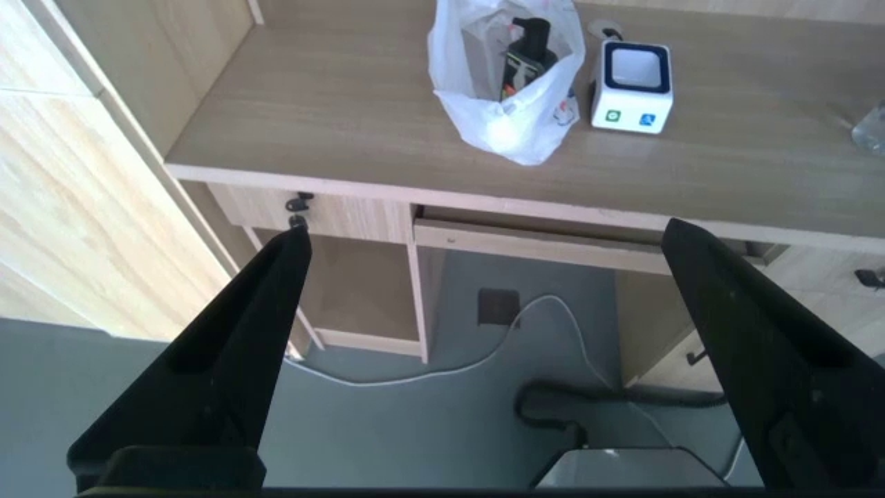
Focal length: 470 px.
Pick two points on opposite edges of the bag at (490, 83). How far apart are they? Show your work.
True span ≈ 15.2 cm
Edge pixels: (433, 83), (571, 83)
Span in pixels = 571 − 433 = 138 px
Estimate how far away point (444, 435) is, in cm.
102.2
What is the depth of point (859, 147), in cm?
58.4
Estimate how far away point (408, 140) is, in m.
0.583
